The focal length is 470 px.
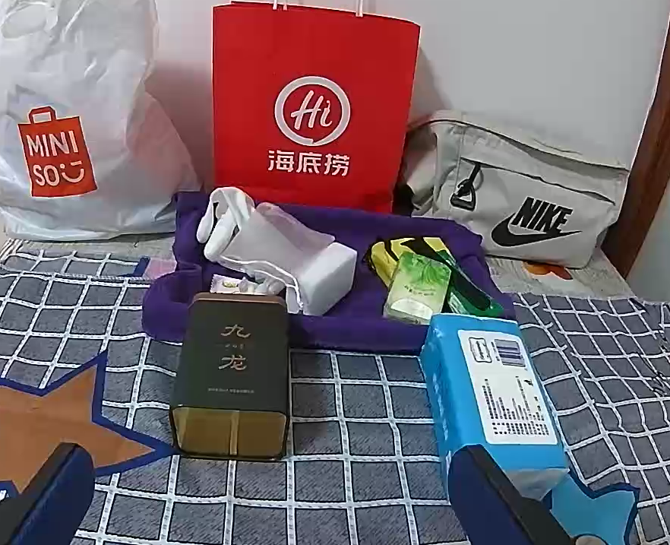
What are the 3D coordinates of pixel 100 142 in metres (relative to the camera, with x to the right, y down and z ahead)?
(-0.230, -0.137, 0.416)

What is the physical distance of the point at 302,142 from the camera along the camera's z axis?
53.4 cm

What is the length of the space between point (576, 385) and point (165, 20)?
0.651 m

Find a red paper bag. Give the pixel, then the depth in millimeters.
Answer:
[314, 97], 503 millimeters

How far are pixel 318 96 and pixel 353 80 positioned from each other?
0.044 m

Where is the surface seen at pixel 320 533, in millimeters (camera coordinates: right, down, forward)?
(-5, 176, 282)

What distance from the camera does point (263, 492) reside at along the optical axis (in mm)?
300

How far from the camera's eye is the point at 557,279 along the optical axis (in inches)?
24.06

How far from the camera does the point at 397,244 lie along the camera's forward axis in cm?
54.6

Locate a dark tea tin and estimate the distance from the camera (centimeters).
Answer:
(232,378), 30.3 centimeters

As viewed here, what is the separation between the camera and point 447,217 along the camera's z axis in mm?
597

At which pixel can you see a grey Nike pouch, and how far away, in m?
(523, 192), 0.574 m

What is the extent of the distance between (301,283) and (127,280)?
19.4cm

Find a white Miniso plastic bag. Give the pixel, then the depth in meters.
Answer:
(67,112), 0.389 meters

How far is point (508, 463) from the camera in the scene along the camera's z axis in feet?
0.942

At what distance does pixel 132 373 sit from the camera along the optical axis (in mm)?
363

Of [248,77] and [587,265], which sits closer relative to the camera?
[248,77]

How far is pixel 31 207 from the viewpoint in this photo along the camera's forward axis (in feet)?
1.518

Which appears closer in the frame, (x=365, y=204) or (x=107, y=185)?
(x=107, y=185)

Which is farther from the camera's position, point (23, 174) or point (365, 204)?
point (365, 204)

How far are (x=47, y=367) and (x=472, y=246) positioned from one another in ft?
1.581
